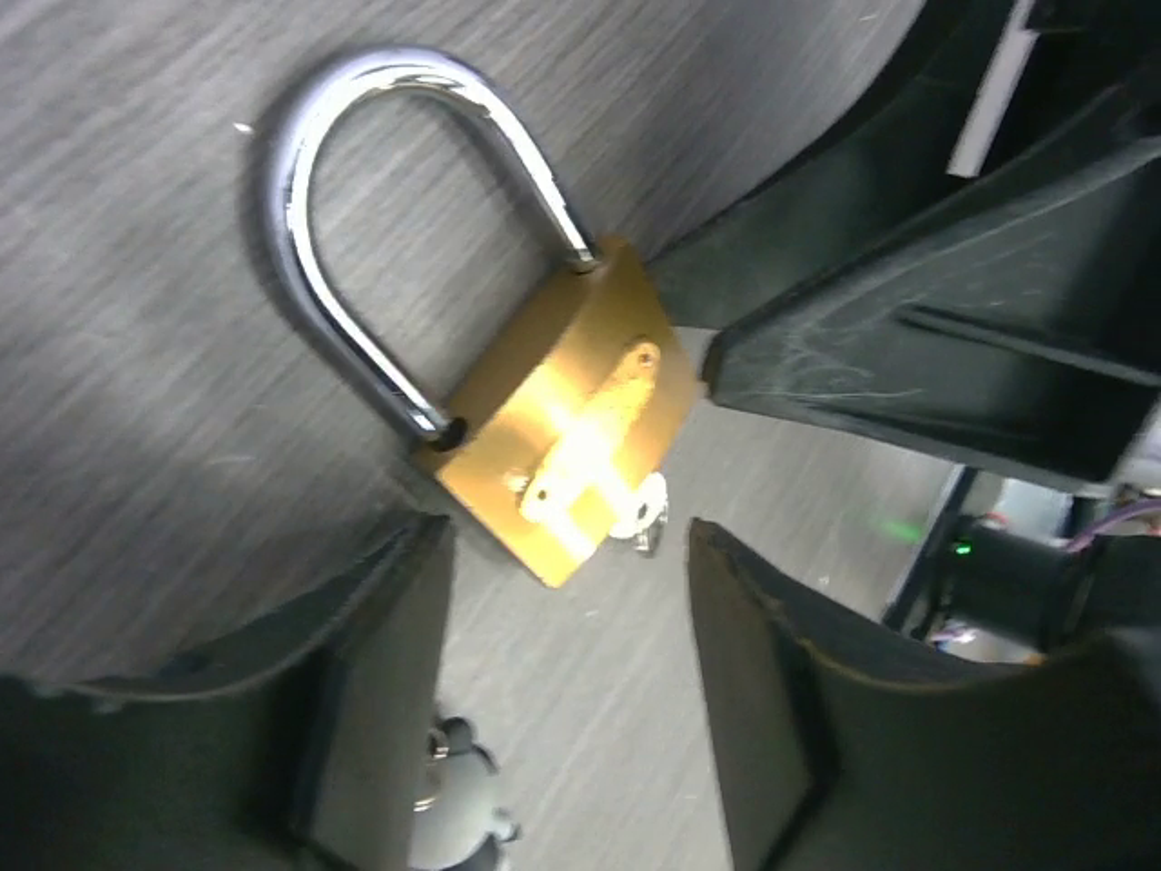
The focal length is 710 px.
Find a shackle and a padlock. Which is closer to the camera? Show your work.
Shackle: at (401, 68), depth ≈ 11.7 cm
Padlock: at (570, 409), depth ≈ 14.7 cm
Depths: 11.7 < 14.7
Answer: shackle
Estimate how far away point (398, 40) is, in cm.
12.0
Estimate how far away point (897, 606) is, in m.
0.412
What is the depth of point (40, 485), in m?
0.099
